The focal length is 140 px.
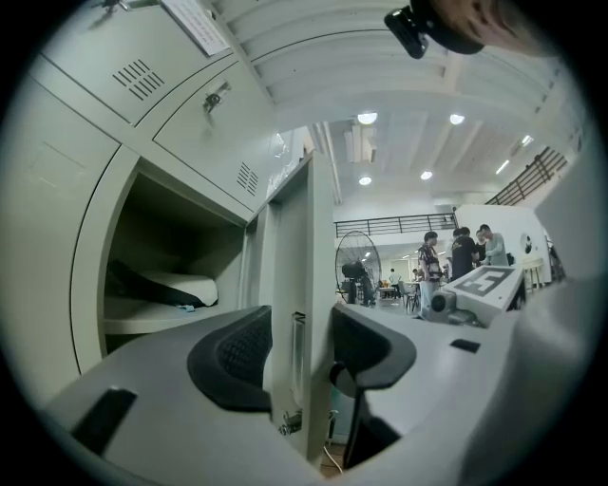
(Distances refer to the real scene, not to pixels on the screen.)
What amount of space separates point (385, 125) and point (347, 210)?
3.814 meters

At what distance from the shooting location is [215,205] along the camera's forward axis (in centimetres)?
23.5

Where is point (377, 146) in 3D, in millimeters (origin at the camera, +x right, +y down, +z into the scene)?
(2467, -3048, 3907)

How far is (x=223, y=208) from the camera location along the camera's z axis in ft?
0.820

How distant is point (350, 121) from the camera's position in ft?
10.945

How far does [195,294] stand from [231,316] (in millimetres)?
325

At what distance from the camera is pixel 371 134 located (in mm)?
3596

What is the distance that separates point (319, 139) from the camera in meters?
3.639

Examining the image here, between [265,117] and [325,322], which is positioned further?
[265,117]

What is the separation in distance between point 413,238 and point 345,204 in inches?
135.69

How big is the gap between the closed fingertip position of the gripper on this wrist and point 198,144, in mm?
293

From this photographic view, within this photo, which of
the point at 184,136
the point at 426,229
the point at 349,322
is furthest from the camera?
the point at 426,229

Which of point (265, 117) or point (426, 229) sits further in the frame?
point (426, 229)

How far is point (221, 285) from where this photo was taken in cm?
35.4

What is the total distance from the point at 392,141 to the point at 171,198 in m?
5.539

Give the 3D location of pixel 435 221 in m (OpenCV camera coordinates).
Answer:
(5.944, -0.785, 5.017)

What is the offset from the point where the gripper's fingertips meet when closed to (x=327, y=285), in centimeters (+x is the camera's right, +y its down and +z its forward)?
(0.9, -2.1, -1.3)

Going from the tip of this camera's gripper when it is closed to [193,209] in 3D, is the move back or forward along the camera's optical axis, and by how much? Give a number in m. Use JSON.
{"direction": "forward", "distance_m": 0.132}

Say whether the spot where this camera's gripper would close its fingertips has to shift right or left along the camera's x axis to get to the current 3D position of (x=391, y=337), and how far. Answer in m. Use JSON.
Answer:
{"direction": "right", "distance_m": 0.030}

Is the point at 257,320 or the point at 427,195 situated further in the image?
the point at 427,195

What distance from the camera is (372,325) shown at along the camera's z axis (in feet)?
0.198

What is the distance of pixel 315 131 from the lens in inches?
132.60

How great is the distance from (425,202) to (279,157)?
24.130 feet

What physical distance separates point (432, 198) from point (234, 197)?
798.7 cm

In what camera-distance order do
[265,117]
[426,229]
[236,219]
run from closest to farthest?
[236,219] < [265,117] < [426,229]

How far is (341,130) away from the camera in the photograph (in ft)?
11.998

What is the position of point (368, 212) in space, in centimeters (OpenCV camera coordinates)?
(296.7, -122.7, 608.8)
